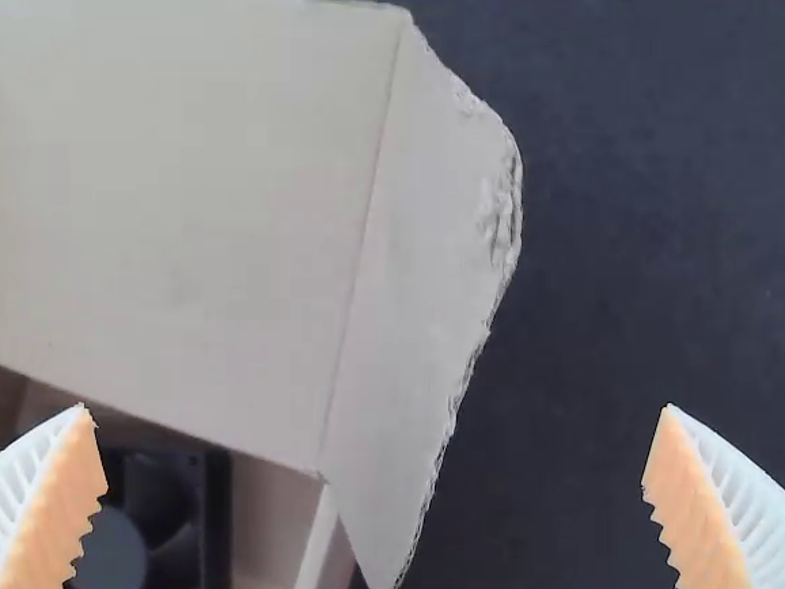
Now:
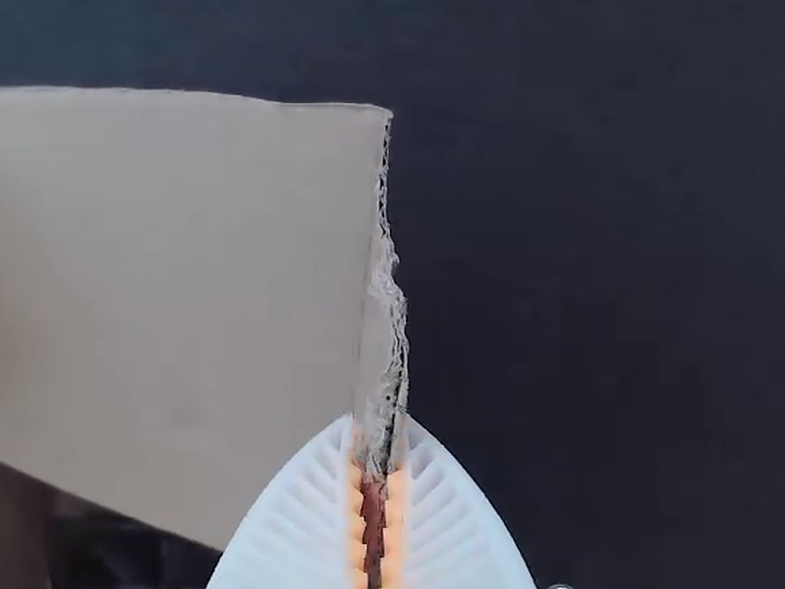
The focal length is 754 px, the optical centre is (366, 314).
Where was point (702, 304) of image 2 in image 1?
[663, 258]
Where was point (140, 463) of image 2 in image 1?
[131, 347]
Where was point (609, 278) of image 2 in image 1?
[574, 228]
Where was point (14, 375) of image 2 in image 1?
[8, 262]
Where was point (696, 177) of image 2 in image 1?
[658, 144]
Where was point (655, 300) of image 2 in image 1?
[618, 251]
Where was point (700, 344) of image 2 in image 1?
[660, 294]
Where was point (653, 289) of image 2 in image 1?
[616, 241]
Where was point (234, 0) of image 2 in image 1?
out of view
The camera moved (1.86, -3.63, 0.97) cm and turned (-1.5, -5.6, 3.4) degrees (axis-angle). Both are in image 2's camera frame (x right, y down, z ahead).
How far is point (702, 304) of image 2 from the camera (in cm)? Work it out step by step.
In image 1: (663, 258)
Lens distortion: too large to triangulate
Depth ≈ 27.2 cm
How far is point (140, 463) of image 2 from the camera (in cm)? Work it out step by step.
In image 1: (131, 347)
Lens distortion: too large to triangulate
Depth ≈ 20.7 cm
